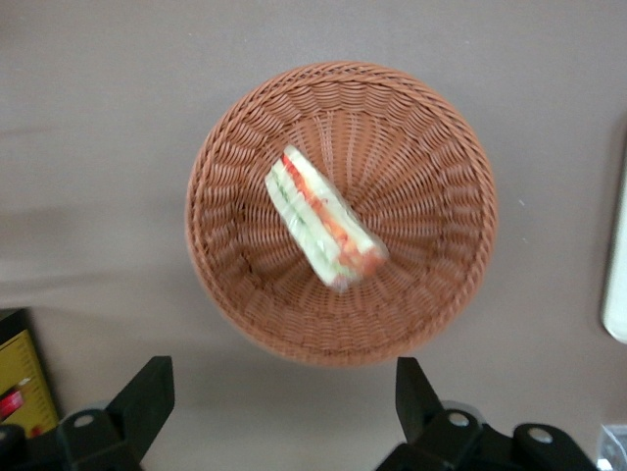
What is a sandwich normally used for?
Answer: It is eaten as a meal or a snack.
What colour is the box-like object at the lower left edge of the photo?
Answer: Yellow and black
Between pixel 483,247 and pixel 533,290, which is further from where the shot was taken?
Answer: Pixel 533,290
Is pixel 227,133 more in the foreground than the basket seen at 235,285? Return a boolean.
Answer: True
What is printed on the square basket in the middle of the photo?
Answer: The basket is round, not square, and it has a plain woven surface with no printing visible.
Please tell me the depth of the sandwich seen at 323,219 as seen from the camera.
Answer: 12.1 in
